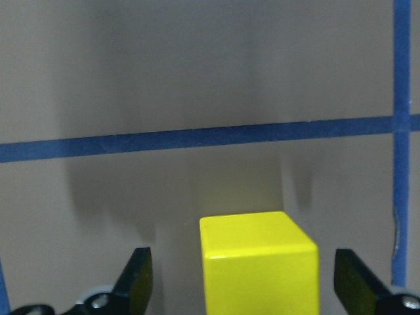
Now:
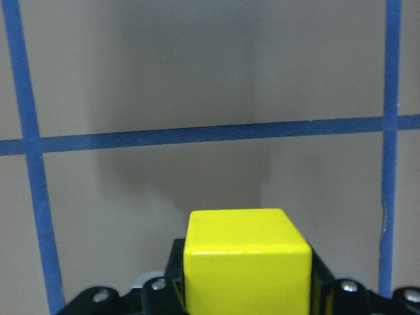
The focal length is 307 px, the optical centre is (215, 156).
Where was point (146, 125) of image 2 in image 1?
[112, 129]
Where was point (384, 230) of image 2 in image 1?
[396, 247]
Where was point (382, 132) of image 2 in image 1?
[392, 134]
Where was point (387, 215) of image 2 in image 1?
[399, 230]
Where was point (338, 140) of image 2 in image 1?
[342, 143]
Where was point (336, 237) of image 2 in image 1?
hidden
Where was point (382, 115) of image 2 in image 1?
[391, 114]
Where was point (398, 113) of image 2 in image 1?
[410, 112]
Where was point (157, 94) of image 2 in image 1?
[125, 92]
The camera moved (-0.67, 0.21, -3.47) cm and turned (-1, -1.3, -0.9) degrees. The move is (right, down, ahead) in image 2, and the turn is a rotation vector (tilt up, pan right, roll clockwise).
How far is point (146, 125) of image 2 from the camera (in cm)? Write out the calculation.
In image 1: (112, 129)
Lens distortion: small
With the camera's turn undone = (112, 129) rotated by (1, 1.3, 0.9) degrees = (120, 122)
Disparity in x = 120 − 146 = -26 px
Pixels from centre = 120 − 215 = -95 px
Depth = (focal length × move right − pixels from centre × move ahead) ÷ disparity = (307 × (-0.67) − (-95) × (-3.47)) ÷ (-26) = (-205.69 − 329.65) ÷ (-26) = -535.34 ÷ (-26) = 20.6 cm
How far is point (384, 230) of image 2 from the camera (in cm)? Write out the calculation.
In image 1: (396, 247)
Lens distortion: small
With the camera's turn undone = (396, 247) rotated by (1, 1.3, 0.9) degrees = (403, 245)
Disparity in x = 403 − 384 = 19 px
Pixels from centre = 403 − 215 = 188 px
Depth = (focal length × move right − pixels from centre × move ahead) ÷ disparity = (307 × (-0.67) − 188 × (-3.47)) ÷ 19 = (-205.69 − (-652.36)) ÷ 19 = 446.67 ÷ 19 = 23.5 cm
